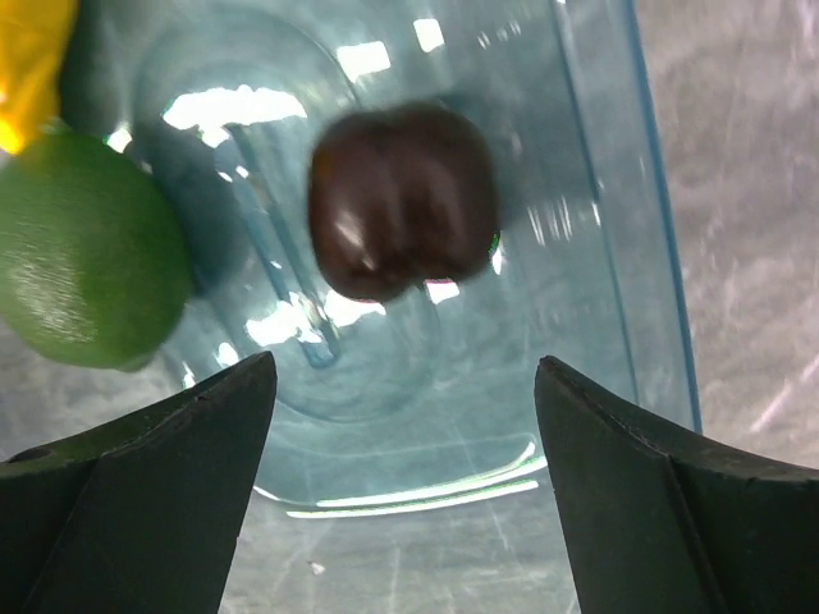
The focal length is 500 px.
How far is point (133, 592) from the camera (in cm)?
8.0
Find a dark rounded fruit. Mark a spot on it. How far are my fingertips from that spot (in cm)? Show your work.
Where the fingertips would meet: pixel (401, 366), depth ≈ 14.9 cm
Dark rounded fruit: pixel (402, 182), depth ≈ 14.6 cm
Ahead = object depth - fingertip depth = 14.6 - 14.9 = -0.3 cm
Right of the fingertips ≈ 0.0 cm
Down from the fingertips ≈ -5.4 cm
Straight-line distance = sqrt(ahead^2 + right^2 + down^2) = sqrt((-0.3)^2 + 0.0^2 + (-5.4)^2) = 5.4 cm
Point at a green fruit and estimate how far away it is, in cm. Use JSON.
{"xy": [95, 261], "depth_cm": 16.4}
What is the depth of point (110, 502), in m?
0.072
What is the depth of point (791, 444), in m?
0.211
